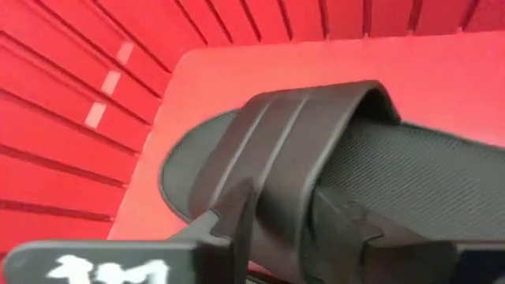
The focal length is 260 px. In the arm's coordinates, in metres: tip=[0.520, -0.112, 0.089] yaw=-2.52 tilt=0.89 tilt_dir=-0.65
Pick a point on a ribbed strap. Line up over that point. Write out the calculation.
Ribbed strap: at (304, 150)
Spot straight below the gripper: (277, 185)
Offset right in the picture ≈ 0.014 m
Offset up in the picture ≈ 0.014 m
Picture right, in the arm's axes = (cos(yaw), sin(yaw)) = (cos(-2.52), sin(-2.52)) = (-0.813, -0.582)
Picture up, in the arm's axes = (-sin(yaw), cos(yaw)) = (0.582, -0.813)
Move = offset right × picture right + offset up × picture up = 0.014 × (-0.813, -0.582) + 0.014 × (0.582, -0.813) = (-0.003, -0.020) m
Target = tip + move = (0.520, -0.112) + (-0.003, -0.020) = (0.517, -0.132) m
Length of the move = √((-0.003)² + (-0.020)²) = 0.02022 m
Lined up before the move (within 0.02 m)? 0.02022 ≥ 0.02, so no
